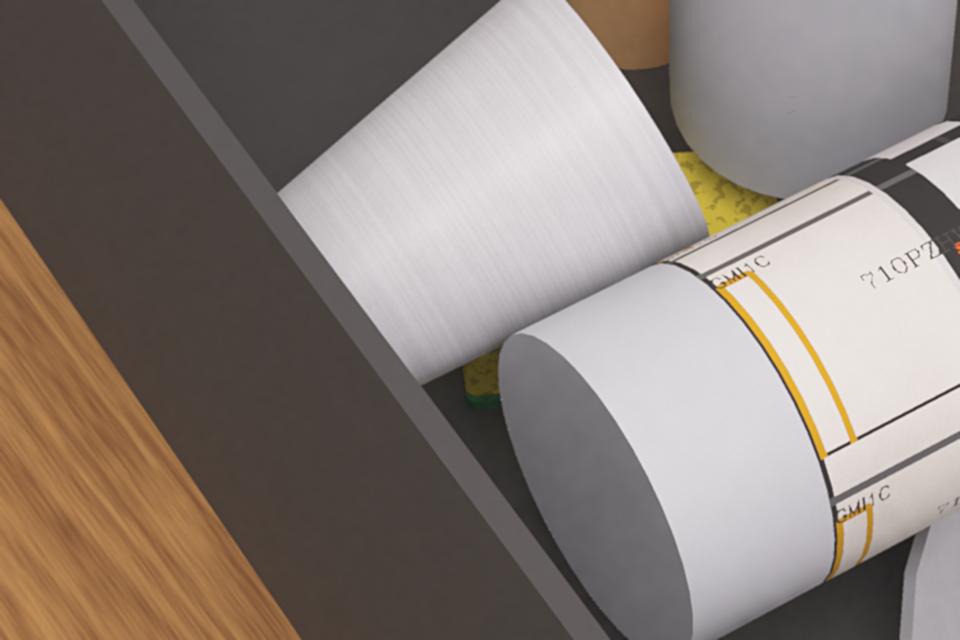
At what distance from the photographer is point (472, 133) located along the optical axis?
2.788 feet

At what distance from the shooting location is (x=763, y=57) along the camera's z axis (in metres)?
0.901

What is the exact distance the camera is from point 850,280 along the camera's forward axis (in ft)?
2.741

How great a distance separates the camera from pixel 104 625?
3.066ft

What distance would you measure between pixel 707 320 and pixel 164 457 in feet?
0.659

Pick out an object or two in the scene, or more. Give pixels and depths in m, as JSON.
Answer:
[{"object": "cup", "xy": [496, 189], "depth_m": 0.847}]

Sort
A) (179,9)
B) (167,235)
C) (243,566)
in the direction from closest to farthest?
(167,235) → (243,566) → (179,9)

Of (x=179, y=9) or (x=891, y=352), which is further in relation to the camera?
(x=179, y=9)

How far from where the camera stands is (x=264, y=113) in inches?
40.96

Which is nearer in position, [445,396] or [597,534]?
[597,534]

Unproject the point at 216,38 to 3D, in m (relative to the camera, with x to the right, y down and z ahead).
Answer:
(-0.079, -0.084, 1.059)

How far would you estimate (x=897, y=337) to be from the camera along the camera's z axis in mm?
832

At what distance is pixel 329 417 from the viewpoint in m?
0.821

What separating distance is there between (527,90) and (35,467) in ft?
0.660

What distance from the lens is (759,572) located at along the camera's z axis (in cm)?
82.8

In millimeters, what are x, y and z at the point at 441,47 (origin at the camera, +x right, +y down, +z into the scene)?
(-12, -82, 1057)

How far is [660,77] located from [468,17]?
0.062 m

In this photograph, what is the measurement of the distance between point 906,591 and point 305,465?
6.12 inches
